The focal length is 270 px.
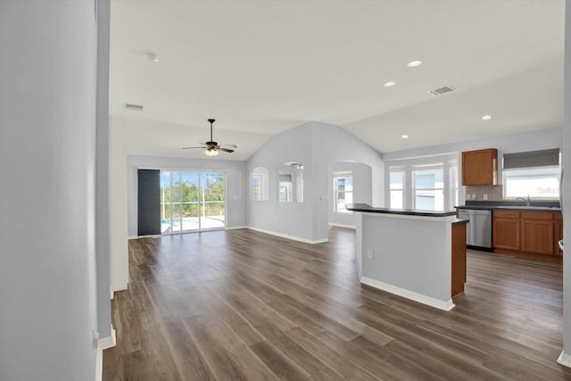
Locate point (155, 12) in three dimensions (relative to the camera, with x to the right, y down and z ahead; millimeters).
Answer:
(-1241, -1706, 2594)

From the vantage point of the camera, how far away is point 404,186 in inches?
338

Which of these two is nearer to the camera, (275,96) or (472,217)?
(275,96)

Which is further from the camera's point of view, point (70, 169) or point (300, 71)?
point (300, 71)

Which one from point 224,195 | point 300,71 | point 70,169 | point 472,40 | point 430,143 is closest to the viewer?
point 70,169

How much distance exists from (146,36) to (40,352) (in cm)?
339

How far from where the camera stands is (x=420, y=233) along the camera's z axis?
128 inches

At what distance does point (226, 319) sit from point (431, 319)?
2104 millimetres

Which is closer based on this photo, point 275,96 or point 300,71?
point 300,71

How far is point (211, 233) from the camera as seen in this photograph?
8656mm

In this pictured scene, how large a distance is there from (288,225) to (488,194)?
4953 mm

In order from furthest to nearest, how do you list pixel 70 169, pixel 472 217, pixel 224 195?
pixel 224 195 > pixel 472 217 > pixel 70 169

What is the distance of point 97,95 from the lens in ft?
7.41

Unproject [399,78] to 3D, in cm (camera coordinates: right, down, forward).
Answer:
(179, -175, 426)

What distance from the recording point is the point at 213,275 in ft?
14.1

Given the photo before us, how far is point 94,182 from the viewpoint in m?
2.05

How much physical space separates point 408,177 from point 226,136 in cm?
571

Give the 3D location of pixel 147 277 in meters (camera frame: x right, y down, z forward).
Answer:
(-2.14, 1.36, 4.21)

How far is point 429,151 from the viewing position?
7699 mm

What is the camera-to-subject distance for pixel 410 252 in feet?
11.0

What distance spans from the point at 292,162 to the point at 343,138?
5.12ft

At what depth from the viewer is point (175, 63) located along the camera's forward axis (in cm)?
364

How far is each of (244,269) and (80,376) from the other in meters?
3.76
